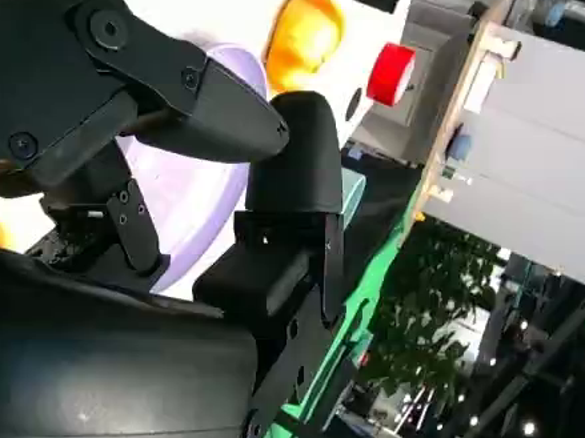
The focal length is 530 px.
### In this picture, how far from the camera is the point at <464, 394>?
about 4340 mm

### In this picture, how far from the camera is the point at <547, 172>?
about 2312 mm

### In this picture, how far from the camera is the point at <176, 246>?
about 405 mm

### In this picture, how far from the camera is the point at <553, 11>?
about 2206 mm

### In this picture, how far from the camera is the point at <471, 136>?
about 2346 mm

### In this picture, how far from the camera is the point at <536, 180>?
about 2353 mm

